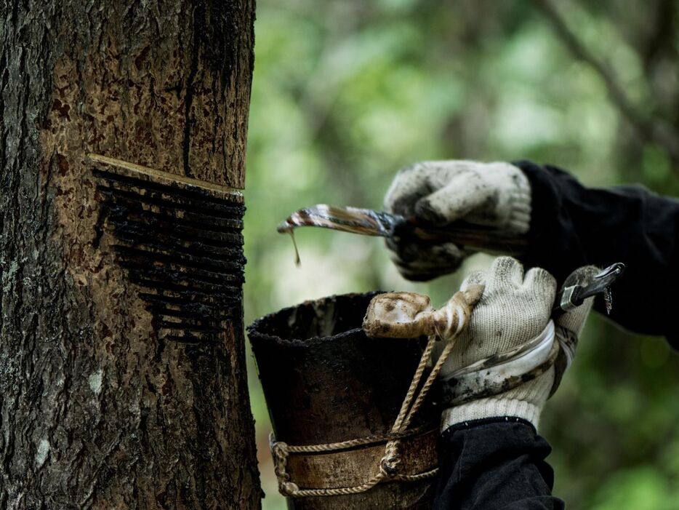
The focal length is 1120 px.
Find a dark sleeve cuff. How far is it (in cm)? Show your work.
Position in the image: (494, 466)
Opposite edges: (440, 460), (552, 472)
Size in pixels = sqrt((552 - 440)**2 + (472 - 460)**2) = 113 px
Actual size ~ 9.2 cm
Distance from the camera = focal length * actual size / size in pixels = 1120 * 9.2 / 113 = 91.2 cm
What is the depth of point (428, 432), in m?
0.957
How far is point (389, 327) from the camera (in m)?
0.907
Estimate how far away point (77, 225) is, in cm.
89.8
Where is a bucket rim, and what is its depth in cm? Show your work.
Position in the image: (311, 339)
Opposite edges: (248, 336), (388, 291)
Size in pixels = sqrt((388 - 248)**2 + (336 - 291)**2) = 147 px
Actual size ~ 12.5 cm
Distance from the camera = focal length * actual size / size in pixels = 1120 * 12.5 / 147 = 95.2 cm
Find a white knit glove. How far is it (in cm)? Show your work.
Position in the image: (508, 331)
Opposite edges: (480, 418), (534, 268)
Size in pixels = sqrt((534 - 480)**2 + (418 - 268)**2) = 159 px
Actual size ~ 13.6 cm
Distance from the camera = focal length * actual size / size in pixels = 1120 * 13.6 / 159 = 95.8 cm
